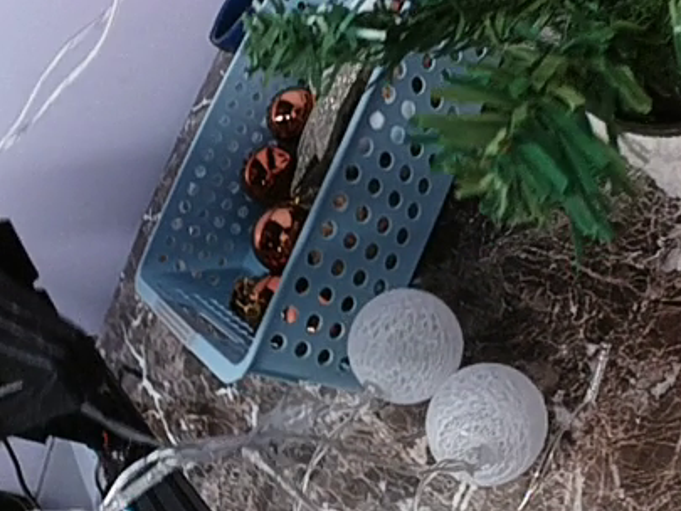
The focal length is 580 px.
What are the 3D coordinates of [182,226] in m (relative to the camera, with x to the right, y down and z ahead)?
(-0.123, -0.023, 0.437)

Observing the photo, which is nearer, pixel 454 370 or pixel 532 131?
pixel 532 131

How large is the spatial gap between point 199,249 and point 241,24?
19.8cm

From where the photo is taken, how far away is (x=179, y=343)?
526mm

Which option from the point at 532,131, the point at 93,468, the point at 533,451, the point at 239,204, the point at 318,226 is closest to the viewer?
the point at 532,131

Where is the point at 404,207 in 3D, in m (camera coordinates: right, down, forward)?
(0.034, -0.025, 0.301)

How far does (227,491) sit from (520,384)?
0.828 feet

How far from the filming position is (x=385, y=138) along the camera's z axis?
0.283 meters

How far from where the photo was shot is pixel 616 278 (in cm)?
22.8

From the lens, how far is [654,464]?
0.186 m

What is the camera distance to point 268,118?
0.441 m

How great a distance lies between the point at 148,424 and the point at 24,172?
1.327 ft

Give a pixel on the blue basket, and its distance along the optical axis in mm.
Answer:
(364, 217), 288 mm

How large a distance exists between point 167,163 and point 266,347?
555 millimetres

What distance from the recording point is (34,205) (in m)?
0.700

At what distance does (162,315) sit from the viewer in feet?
1.170

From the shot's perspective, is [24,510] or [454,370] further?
[24,510]

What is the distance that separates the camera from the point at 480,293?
0.283 meters
